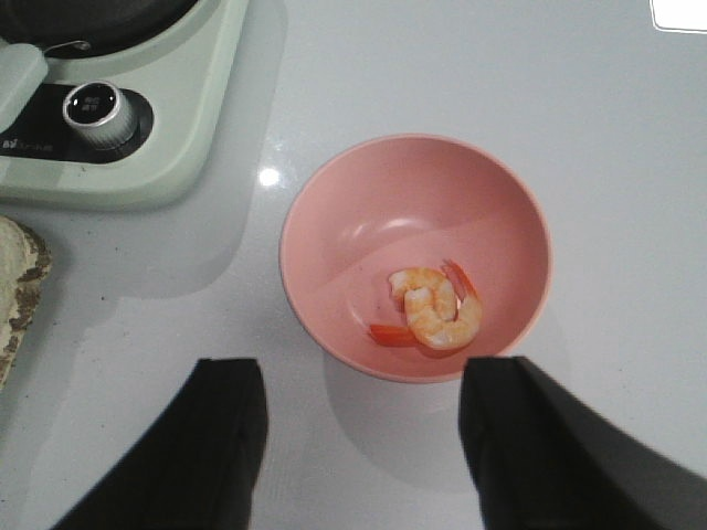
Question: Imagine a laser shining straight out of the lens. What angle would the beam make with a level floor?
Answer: 68°

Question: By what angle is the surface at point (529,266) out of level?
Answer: 59°

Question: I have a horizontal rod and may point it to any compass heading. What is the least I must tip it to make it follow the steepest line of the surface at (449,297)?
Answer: 15°

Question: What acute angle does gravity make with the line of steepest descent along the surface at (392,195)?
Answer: 29°

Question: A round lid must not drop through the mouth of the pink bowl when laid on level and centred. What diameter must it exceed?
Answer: 5.0 inches

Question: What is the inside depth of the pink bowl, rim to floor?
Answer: 1.9 inches

